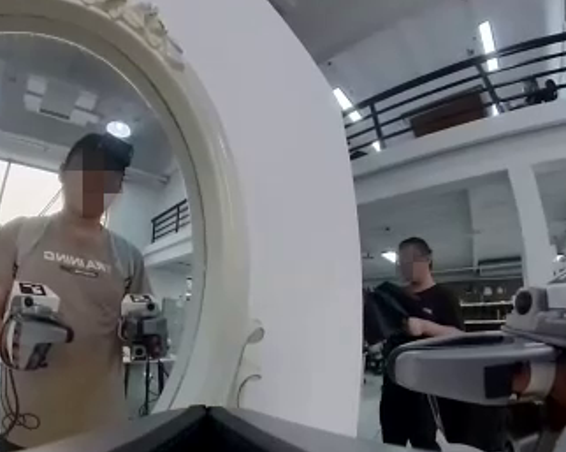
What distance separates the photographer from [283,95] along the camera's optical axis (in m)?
0.650

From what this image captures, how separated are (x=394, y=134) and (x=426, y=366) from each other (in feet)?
11.384

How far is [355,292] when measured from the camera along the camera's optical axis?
0.816 meters

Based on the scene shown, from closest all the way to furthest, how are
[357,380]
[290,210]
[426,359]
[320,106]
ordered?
[426,359]
[290,210]
[357,380]
[320,106]

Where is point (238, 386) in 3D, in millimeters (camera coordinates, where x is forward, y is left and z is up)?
(283, 46, -194)

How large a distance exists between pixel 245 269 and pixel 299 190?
0.307 m

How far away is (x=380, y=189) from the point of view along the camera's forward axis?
295.3 centimetres

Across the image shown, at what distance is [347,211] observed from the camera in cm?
86.3

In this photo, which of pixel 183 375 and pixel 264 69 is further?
pixel 264 69

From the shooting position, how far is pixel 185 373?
0.813ft

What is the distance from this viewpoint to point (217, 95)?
0.409 m

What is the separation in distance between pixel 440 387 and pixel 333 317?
1.660ft

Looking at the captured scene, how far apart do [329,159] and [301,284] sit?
0.446 m

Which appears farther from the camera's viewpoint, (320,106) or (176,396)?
(320,106)

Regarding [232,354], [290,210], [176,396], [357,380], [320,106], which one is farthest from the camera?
[320,106]

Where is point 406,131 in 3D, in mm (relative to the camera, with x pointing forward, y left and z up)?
(3091, -1428, 1093)

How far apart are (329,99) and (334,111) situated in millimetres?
51

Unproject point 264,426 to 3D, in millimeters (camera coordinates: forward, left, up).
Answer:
(77, 3, -69)

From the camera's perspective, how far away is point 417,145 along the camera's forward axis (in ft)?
8.834

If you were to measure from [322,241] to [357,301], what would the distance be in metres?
0.293

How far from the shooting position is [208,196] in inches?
12.75

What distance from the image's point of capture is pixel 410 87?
10.240ft

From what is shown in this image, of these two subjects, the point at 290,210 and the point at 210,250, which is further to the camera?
the point at 290,210
